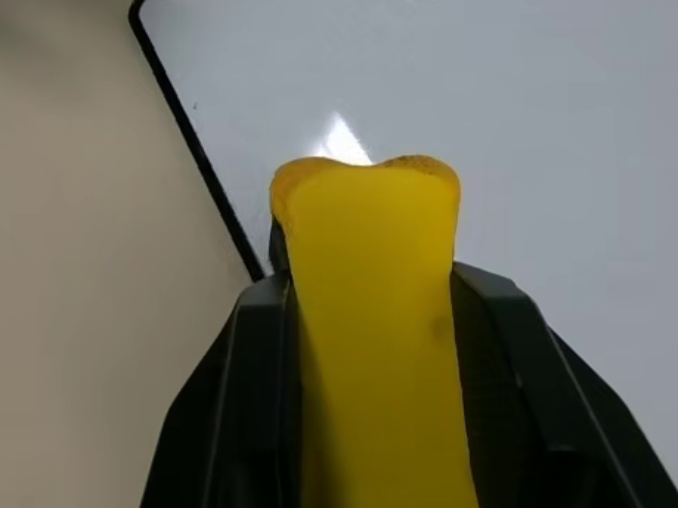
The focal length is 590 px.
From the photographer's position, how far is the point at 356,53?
214mm

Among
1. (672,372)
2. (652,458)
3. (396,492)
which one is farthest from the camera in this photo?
(672,372)

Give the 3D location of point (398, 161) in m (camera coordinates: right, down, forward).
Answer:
(0.011, -0.017, 0.106)

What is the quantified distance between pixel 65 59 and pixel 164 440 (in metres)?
0.209

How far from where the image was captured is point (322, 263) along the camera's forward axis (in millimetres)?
95

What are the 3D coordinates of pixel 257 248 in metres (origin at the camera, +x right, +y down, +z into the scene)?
(-0.027, -0.002, 0.193)

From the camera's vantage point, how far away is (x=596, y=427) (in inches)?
2.60

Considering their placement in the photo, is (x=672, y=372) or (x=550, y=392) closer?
(x=550, y=392)

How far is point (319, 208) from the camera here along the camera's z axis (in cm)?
9.7

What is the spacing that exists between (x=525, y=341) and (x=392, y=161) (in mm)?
45

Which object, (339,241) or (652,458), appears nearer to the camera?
(652,458)

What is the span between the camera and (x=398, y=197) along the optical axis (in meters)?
0.099

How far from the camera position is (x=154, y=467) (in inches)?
2.46

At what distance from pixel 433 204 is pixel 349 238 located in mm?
16

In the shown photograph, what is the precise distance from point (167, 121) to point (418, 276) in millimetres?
149

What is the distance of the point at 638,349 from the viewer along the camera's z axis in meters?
0.171

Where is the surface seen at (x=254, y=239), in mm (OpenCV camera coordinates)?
(-28, -5, 195)

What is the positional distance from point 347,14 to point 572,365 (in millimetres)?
183

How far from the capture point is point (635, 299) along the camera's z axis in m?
0.176

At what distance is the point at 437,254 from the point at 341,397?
1.11 inches

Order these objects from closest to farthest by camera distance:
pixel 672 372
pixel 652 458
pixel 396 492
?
pixel 652 458 → pixel 396 492 → pixel 672 372

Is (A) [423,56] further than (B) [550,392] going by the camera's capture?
Yes

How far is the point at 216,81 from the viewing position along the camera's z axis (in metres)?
0.218
